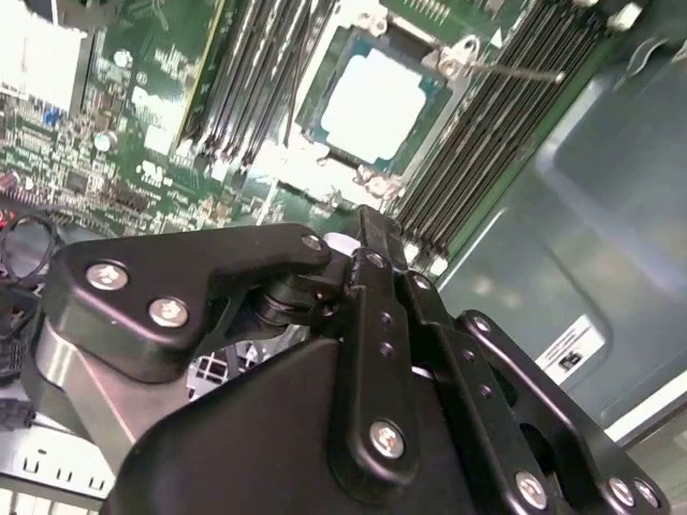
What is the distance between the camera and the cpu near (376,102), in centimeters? 21.2
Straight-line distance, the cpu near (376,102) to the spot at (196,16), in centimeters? 9.4
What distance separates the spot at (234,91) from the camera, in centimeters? 21.4
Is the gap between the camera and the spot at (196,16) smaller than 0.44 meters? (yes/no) Yes
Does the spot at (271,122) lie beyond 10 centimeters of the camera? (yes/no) Yes
